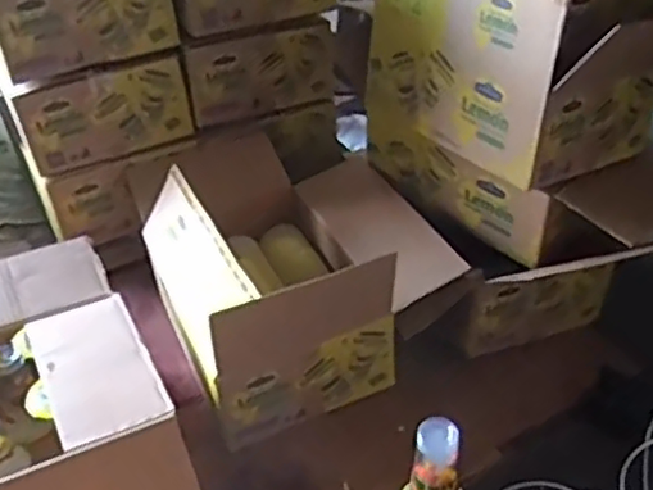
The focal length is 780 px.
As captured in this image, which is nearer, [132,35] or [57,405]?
[57,405]

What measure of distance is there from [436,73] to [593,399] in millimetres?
477

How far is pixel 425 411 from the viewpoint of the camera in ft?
3.338

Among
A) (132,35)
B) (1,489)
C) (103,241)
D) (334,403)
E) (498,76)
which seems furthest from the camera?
(103,241)

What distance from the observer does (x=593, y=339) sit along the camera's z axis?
1.086 metres

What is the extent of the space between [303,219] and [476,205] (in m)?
0.290

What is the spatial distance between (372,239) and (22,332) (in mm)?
462

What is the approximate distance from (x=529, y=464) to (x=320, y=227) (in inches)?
17.42

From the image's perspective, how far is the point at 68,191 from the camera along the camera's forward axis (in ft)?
3.907

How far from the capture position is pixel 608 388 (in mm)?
1007

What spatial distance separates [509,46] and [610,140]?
214mm

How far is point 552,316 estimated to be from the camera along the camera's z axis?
107.5 cm

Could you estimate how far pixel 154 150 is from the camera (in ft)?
4.023

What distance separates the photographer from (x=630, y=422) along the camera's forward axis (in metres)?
0.970

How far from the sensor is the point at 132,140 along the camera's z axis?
47.22 inches

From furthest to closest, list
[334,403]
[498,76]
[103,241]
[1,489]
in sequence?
[103,241], [334,403], [498,76], [1,489]

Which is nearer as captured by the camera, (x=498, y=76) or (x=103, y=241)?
(x=498, y=76)

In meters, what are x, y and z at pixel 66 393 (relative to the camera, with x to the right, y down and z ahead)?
(-0.293, 0.168, 0.908)

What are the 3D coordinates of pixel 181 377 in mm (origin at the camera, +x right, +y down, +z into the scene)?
(-199, 184, 1097)

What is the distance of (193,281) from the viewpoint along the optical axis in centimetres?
100.1

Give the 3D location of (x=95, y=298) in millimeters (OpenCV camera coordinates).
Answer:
(-297, 69, 1037)

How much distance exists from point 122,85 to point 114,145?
93 mm

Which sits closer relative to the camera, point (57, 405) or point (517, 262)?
point (57, 405)
